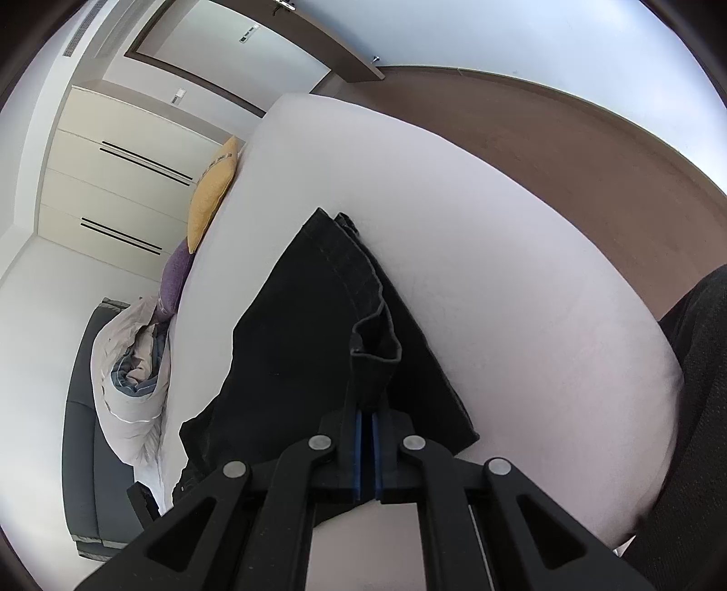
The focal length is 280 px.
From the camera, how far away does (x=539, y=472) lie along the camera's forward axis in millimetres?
88

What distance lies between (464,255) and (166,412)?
112.2 cm

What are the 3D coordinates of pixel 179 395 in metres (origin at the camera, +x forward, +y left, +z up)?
(0.657, 0.540, -0.225)

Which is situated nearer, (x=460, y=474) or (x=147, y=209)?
(x=460, y=474)

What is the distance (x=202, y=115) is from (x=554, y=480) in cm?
316.6

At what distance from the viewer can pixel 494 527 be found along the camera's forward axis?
0.160 feet

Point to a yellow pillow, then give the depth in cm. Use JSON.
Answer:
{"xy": [211, 200], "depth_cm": 82.2}

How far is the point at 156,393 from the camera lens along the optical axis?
77.9 centimetres

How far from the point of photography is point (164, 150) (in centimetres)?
158.8

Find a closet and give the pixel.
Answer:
[114,182]

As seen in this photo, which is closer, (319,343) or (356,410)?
(356,410)

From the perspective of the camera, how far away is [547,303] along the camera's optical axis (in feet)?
0.339

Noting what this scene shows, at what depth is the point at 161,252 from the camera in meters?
2.128

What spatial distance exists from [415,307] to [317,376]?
0.076 metres

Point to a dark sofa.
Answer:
(84, 477)

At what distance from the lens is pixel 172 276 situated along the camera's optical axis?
96.2cm

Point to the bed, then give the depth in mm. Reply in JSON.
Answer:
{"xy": [521, 282], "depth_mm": 112}

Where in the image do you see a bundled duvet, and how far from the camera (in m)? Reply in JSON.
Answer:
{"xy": [130, 373], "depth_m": 0.748}

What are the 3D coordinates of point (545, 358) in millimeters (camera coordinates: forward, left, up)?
(99, -74, -17)

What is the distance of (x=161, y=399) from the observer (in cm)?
80.6

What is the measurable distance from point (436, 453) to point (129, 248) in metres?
3.032

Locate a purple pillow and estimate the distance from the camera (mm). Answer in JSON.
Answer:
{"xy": [175, 282], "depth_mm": 966}

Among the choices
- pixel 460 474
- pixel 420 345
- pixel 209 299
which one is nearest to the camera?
pixel 460 474
